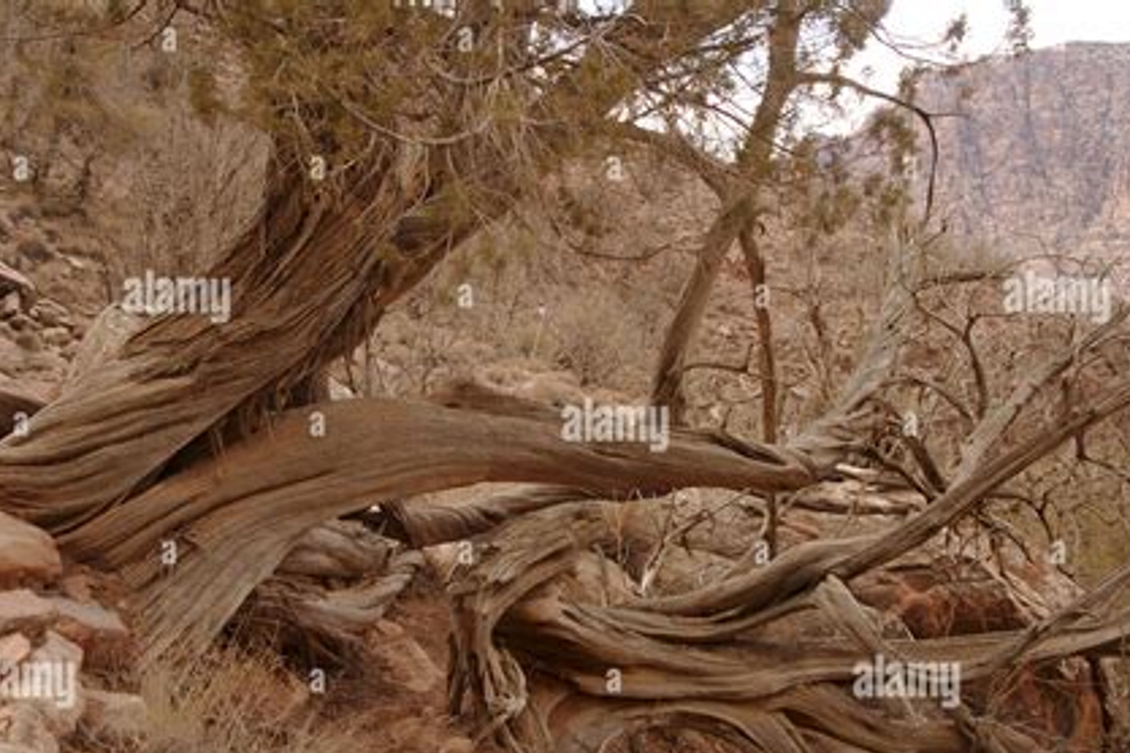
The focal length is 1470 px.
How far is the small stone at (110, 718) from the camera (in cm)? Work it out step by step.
Edges: (81, 716), (147, 715)
True span ≈ 24.1 cm
Span in pixels = √((147 - 81)² + (716 - 715)²) = 66 px
Depth = focal length × true span / span in pixels = 1470 × 24.1 / 66 = 536.8 cm
